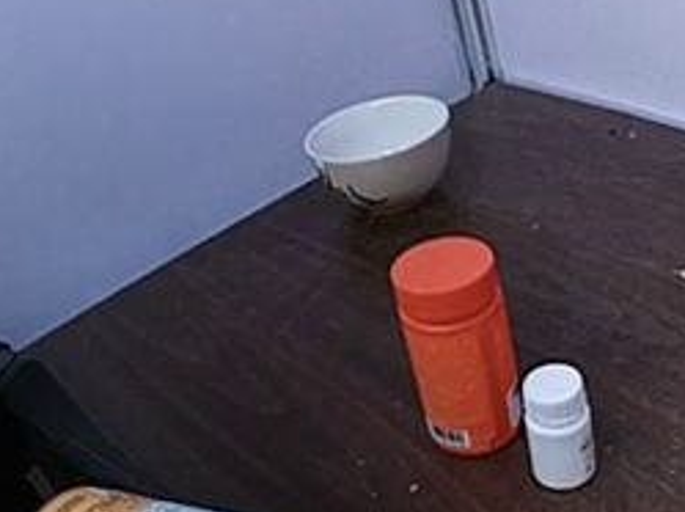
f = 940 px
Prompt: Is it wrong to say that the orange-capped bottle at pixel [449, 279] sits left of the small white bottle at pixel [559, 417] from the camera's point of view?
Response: No.

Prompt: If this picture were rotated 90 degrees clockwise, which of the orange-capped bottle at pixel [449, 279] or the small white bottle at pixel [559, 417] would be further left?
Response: The small white bottle.

